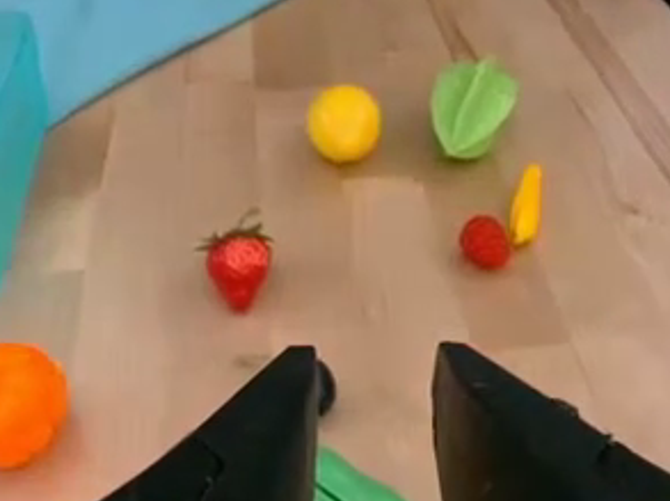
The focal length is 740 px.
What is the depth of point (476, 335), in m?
0.344
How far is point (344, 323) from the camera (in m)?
0.352
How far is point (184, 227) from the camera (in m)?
0.403
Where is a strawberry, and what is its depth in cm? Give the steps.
Location: (241, 255)
Opposite edges: (213, 283), (269, 247)
Span in the image = √((269 − 213)² + (283 − 247)²) = 67 px
True span ≈ 3.1 cm
Distance from the camera = focal length × true span / span in the image = 740 × 3.1 / 67 = 34.2 cm
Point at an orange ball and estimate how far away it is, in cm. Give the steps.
Location: (1, 399)
Opposite edges: (0, 344), (0, 467)
Span in the image = 467 − 344 = 123 px
True span ≈ 4.8 cm
Distance from the camera = focal length × true span / span in the image = 740 × 4.8 / 123 = 28.9 cm
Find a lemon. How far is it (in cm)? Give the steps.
Location: (341, 108)
Opposite edges: (344, 85), (344, 161)
Span in the image = 161 − 85 = 76 px
True span ≈ 4.3 cm
Distance from the camera = focal length × true span / span in the image = 740 × 4.3 / 76 = 41.9 cm
